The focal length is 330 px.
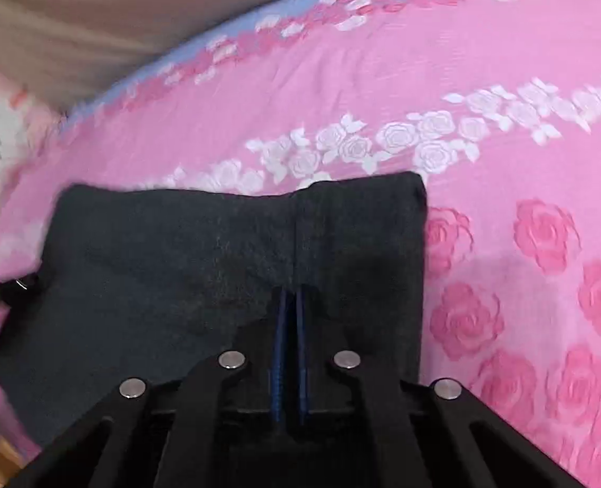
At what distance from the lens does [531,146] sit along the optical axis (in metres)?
0.15

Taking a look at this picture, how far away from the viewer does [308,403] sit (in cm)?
6.9

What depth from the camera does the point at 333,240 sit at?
15.7 cm

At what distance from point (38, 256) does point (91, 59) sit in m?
0.49

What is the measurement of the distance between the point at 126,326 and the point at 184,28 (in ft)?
1.80

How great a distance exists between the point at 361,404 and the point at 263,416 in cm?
2.2

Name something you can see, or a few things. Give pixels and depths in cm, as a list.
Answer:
- cover [560, 134]: 14.5 cm
- pants [191, 250]: 19.0 cm

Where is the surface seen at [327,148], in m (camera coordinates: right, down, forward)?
(0.018, -0.064, 0.211)

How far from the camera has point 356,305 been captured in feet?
0.45

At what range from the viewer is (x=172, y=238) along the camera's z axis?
0.20 meters

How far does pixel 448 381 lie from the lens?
71 mm

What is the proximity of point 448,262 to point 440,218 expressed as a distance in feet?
0.08

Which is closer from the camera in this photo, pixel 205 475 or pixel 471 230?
pixel 205 475

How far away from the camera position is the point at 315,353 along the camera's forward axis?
0.283 feet

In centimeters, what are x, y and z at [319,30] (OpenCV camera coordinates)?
(2.4, -25.3, 32.6)

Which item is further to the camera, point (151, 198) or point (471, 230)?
point (151, 198)

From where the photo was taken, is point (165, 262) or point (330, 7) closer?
point (165, 262)

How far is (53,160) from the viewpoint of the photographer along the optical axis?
0.52 m
